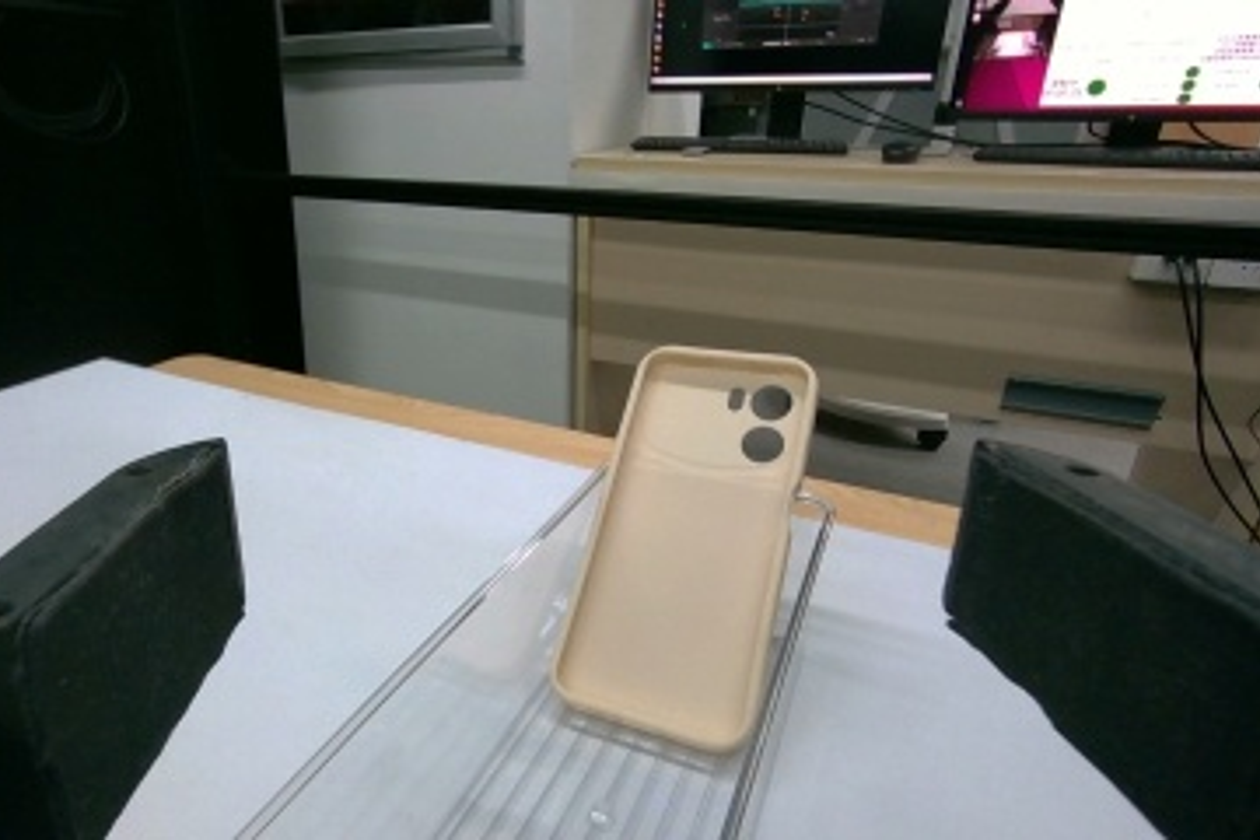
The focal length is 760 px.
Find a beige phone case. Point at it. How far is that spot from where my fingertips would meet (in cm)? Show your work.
Where the fingertips would meet: pixel (582, 462), depth ≈ 11.2 cm
Beige phone case: pixel (663, 656), depth ≈ 29.5 cm
Forward = object depth − fingertip depth = 29.5 − 11.2 = 18.3 cm
Right of the fingertips ≈ 4.6 cm
Down from the fingertips ≈ 8.6 cm
Total distance = √(forward² + right² + down²) = √(18.3² + 4.6² + 8.6²) = 20.7 cm
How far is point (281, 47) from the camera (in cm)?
163.0
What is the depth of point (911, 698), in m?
0.304
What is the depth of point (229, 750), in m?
0.284
